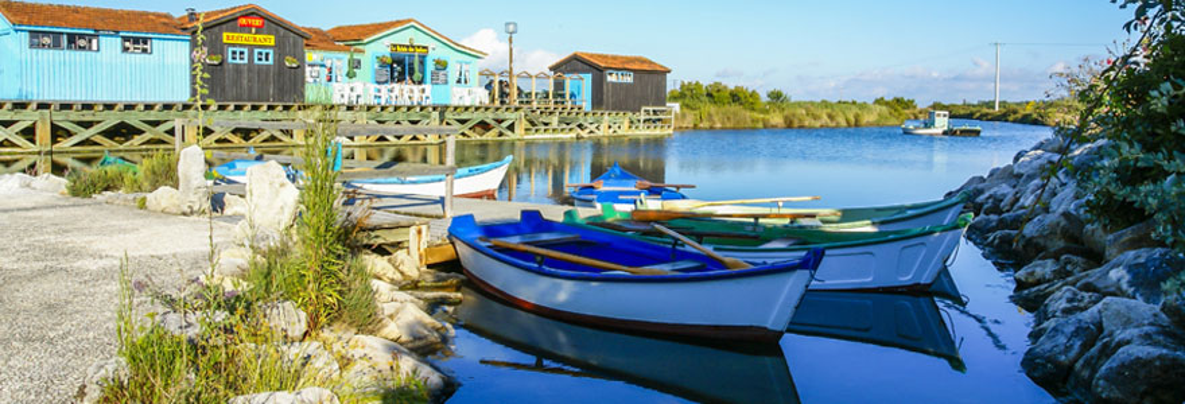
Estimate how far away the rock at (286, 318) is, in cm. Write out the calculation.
Opposite edges: (265, 319), (308, 319)
Actual size ≈ 28.8 cm
Size in the image = 308 - 265 = 43 px
Focal length ≈ 950 px
Distance = focal length · actual size / size in the image = 950 · 28.8 / 43 = 636.3 cm
